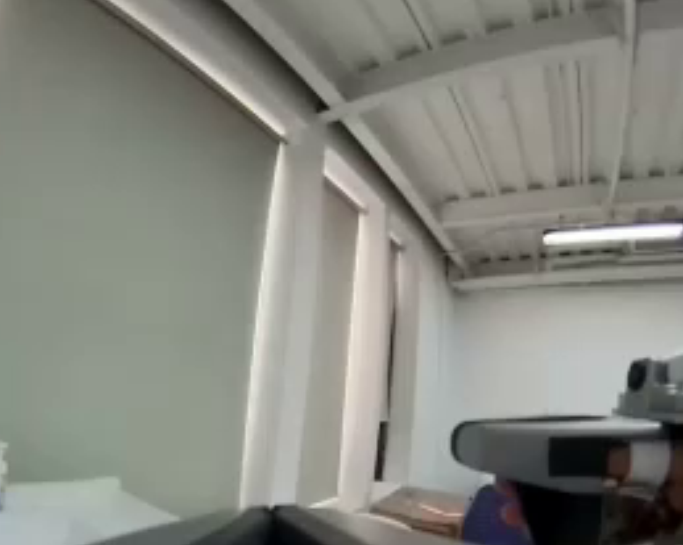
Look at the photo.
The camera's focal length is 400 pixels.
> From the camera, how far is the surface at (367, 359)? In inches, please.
The depth is 107.8 inches.
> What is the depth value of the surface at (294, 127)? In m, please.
About 2.157 meters from the camera.
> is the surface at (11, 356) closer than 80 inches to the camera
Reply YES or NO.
YES
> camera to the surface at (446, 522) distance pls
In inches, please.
It's roughly 70.5 inches from the lens.
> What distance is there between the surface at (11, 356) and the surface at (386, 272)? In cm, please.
244.6 centimeters or so.
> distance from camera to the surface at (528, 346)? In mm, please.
The surface at (528, 346) sits about 4169 millimeters away.
